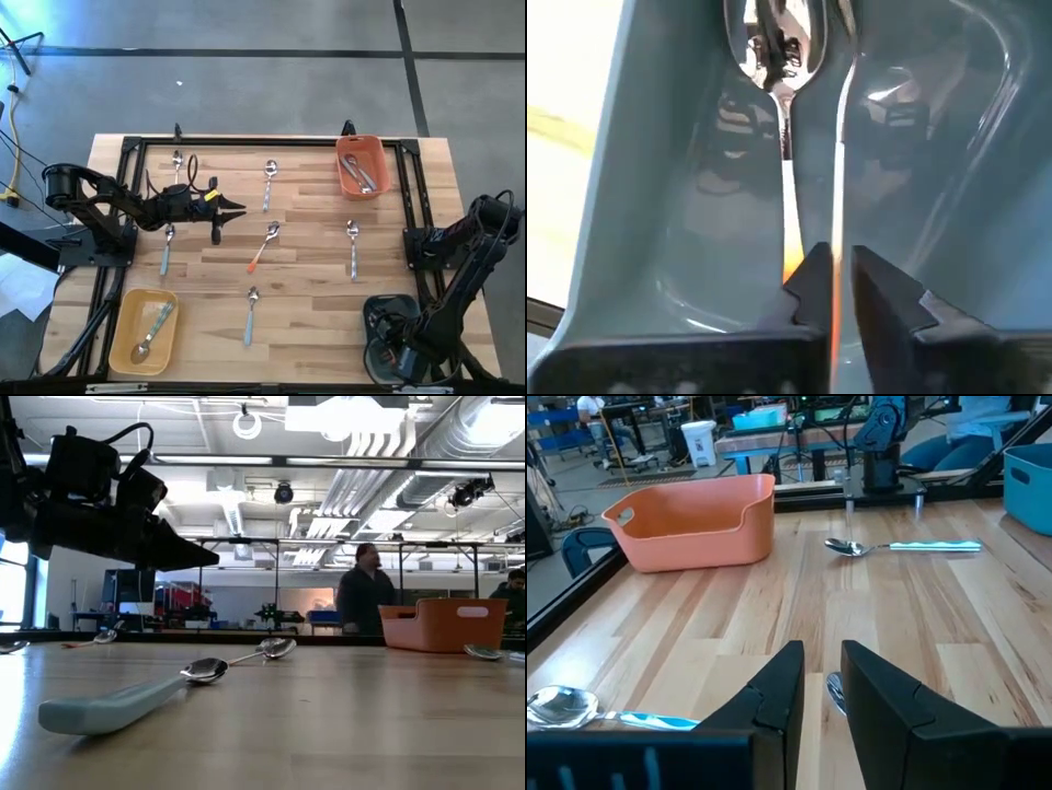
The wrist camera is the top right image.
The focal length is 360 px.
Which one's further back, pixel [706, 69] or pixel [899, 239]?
Pixel [899, 239], I'd say.
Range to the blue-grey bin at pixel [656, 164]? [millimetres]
Roughly 133 mm from the viewpoint.
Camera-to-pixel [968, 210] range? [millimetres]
About 150 mm from the camera.
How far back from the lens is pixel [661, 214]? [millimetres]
Looks like 154 mm.
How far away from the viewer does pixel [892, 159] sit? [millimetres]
147 mm, roughly.
